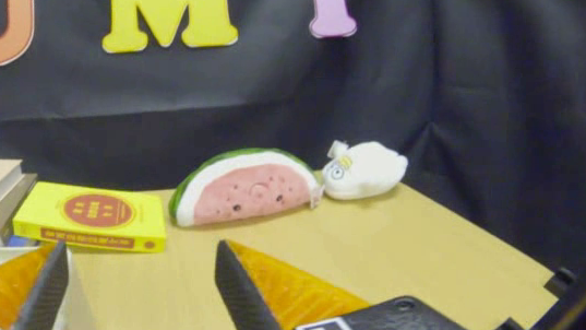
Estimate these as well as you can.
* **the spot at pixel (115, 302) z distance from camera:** 0.422 m
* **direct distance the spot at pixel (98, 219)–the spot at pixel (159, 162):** 0.374 m
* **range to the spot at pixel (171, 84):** 0.831 m
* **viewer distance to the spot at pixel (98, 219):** 0.533 m
